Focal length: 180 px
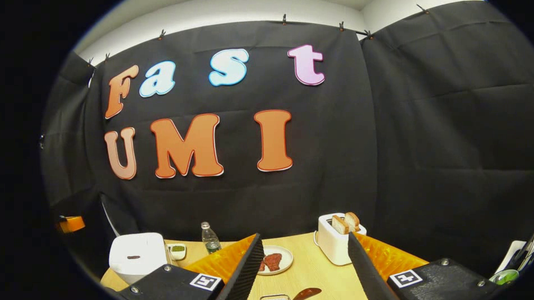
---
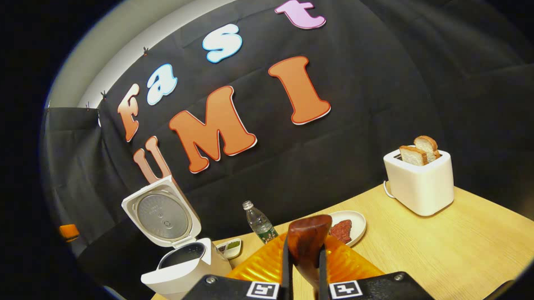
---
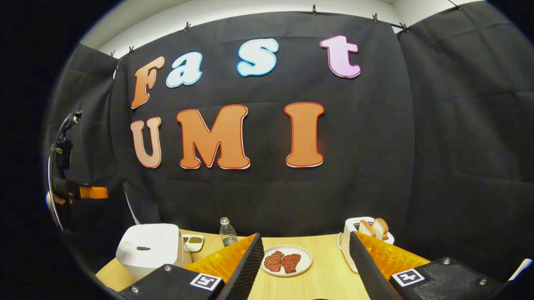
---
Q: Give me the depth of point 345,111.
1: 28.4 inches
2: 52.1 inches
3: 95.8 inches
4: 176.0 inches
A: 1: 28.4 inches
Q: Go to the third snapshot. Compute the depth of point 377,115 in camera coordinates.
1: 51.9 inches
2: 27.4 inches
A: 2: 27.4 inches
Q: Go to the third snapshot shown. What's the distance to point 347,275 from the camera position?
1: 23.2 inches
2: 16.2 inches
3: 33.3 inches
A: 2: 16.2 inches
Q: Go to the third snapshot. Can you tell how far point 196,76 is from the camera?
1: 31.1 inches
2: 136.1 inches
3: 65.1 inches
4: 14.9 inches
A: 1: 31.1 inches
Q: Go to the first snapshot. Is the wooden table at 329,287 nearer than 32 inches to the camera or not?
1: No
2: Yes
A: 2: Yes
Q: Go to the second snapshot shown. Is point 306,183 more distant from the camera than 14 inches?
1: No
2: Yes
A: 2: Yes
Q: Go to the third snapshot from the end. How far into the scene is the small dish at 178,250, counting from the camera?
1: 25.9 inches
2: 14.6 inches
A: 1: 25.9 inches
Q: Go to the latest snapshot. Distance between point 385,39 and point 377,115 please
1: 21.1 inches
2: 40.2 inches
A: 1: 21.1 inches
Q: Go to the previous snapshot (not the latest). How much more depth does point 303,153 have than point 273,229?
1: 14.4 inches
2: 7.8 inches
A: 2: 7.8 inches
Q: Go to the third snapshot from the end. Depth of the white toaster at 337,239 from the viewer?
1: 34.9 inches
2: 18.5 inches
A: 2: 18.5 inches
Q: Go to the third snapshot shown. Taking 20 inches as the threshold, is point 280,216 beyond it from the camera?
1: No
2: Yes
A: 2: Yes
